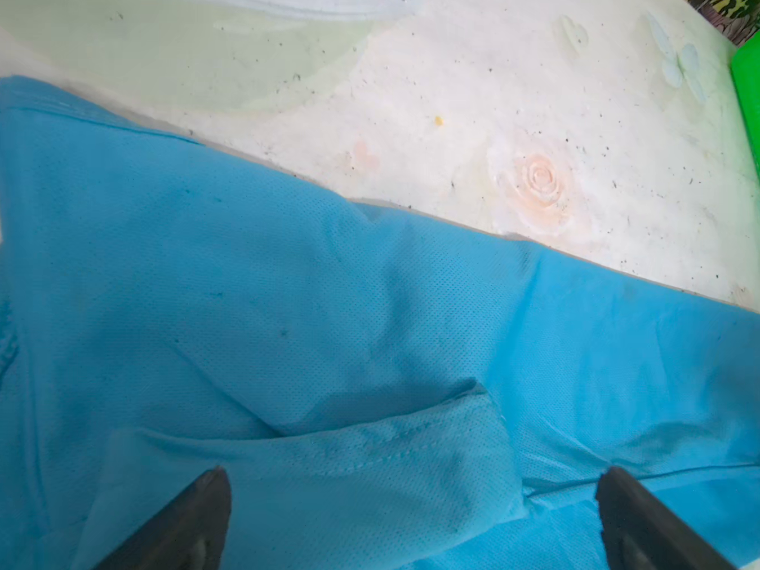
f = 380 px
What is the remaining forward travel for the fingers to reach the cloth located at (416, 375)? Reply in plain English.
About 3.1 in, forward only.
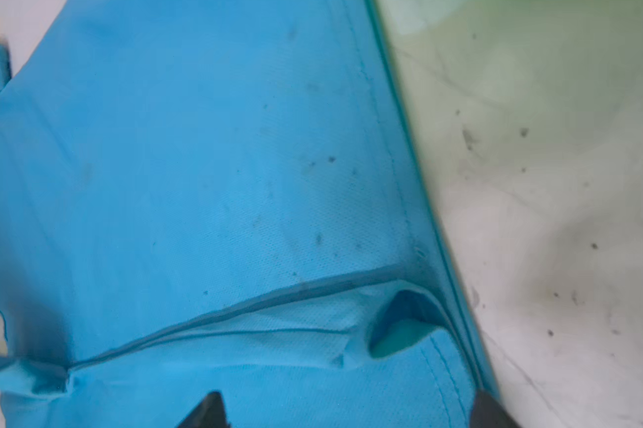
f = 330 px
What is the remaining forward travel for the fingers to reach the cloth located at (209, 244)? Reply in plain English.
About 4.1 in, forward only.
